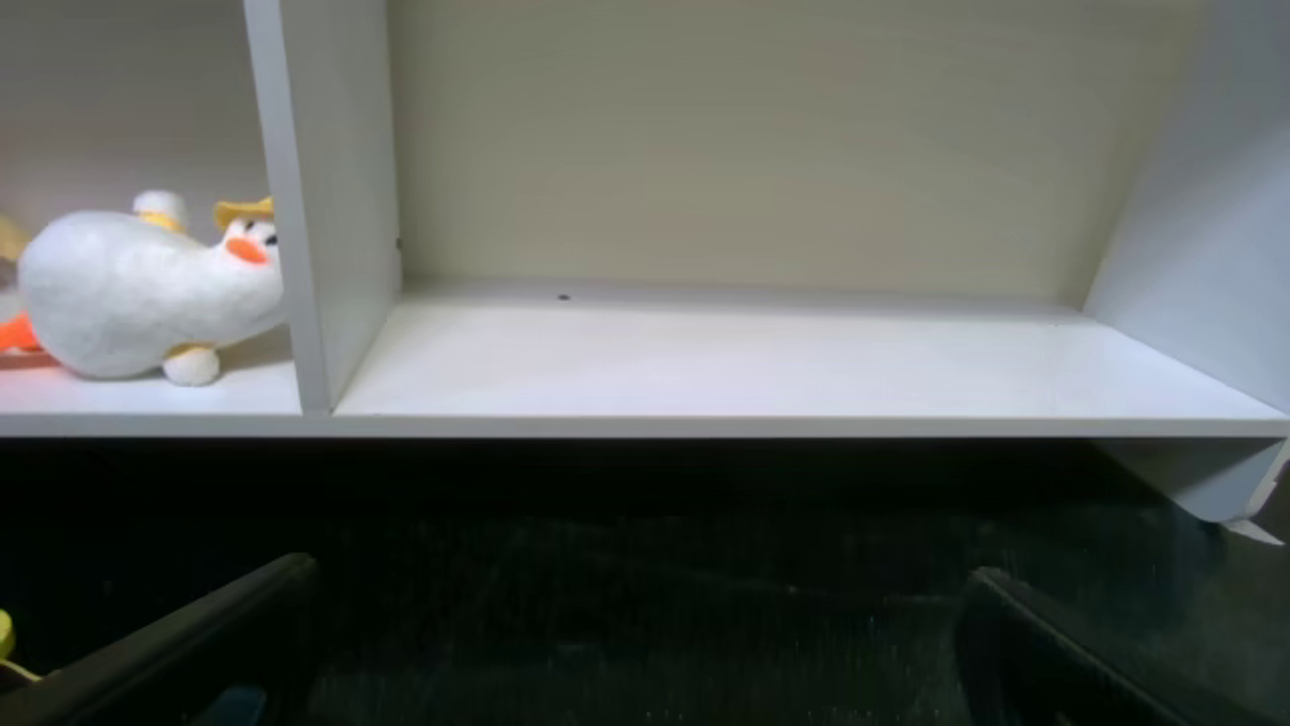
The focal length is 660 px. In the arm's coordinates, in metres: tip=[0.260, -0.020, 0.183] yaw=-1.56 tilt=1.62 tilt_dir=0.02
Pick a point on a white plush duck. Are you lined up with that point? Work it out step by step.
White plush duck: pixel (142, 299)
Spot straight below the gripper: below the image
Error right in the image ≈ -0.226 m
Error up in the image ≈ 0.195 m
Image right, in the arm's axes = (cos(yaw), sin(yaw)) = (cos(-1.56), sin(-1.56)) = (0.011, -1.000)
Image up, in the arm's axes = (-sin(yaw), cos(yaw)) = (1.000, 0.011)
Move = error right × image right + error up × image up = -0.226 × (0.011, -1.000) + 0.195 × (1.000, 0.011) = (0.193, 0.228) m
Goal = tip + move = (0.260, -0.020) + (0.193, 0.228) = (0.453, 0.208) m
Length of the move = √(0.193² + 0.228²) = 0.299 m
Lined up (within 0.02 m)? 0.299 ≥ 0.02, so no
